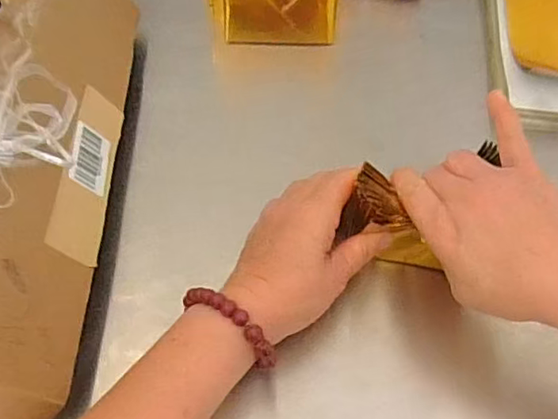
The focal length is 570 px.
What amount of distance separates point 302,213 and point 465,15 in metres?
0.32

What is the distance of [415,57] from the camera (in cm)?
54.3

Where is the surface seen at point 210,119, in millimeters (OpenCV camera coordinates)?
(-60, -77, 528)

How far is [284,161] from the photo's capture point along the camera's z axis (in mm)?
496

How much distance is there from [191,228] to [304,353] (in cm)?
13.2

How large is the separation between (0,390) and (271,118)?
1.045 feet

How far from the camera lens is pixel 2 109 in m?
0.35

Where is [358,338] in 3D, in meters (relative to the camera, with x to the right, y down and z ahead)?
(0.063, 0.103, 0.441)

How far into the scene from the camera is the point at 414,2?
0.59 m

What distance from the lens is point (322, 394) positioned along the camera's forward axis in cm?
41.8

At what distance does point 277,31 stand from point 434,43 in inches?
5.76

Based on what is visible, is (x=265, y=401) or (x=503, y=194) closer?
(x=503, y=194)

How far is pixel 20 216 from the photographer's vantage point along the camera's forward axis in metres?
0.36

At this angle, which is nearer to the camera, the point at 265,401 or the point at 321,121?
the point at 265,401

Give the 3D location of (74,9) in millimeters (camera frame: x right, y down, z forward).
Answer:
(-148, -142, 447)

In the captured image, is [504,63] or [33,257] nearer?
[33,257]

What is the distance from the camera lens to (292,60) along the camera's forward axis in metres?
0.56

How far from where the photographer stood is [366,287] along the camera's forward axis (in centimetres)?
43.9

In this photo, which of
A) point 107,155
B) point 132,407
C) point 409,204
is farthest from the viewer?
point 107,155

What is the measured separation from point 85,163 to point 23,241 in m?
0.08

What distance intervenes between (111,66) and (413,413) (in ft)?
1.19

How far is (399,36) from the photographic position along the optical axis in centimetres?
56.0

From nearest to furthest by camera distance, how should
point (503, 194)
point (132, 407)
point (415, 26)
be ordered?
point (132, 407) < point (503, 194) < point (415, 26)
